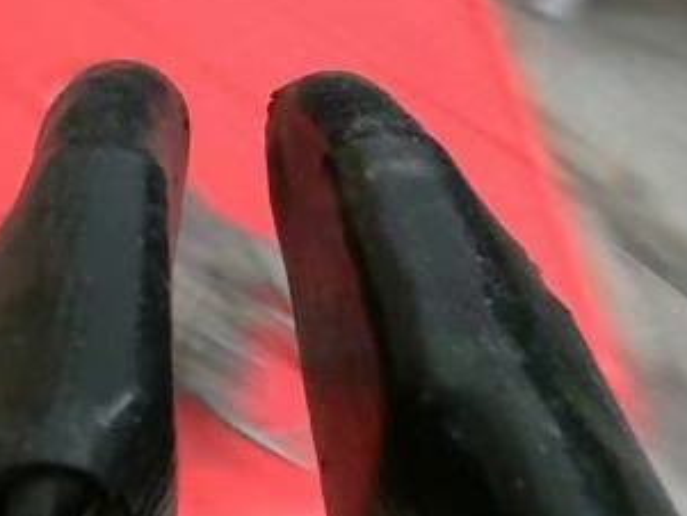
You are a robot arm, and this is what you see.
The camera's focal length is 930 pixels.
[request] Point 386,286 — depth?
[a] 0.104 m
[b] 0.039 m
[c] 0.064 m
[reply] [c]
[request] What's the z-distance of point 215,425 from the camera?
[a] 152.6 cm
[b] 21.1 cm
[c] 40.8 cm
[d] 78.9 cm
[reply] [b]
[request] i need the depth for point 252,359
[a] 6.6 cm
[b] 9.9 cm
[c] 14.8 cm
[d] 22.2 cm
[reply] [d]
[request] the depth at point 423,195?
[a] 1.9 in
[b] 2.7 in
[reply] [b]
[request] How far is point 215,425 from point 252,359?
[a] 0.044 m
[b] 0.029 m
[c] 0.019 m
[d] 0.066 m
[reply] [c]
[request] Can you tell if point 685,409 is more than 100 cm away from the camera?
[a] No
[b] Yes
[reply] [a]
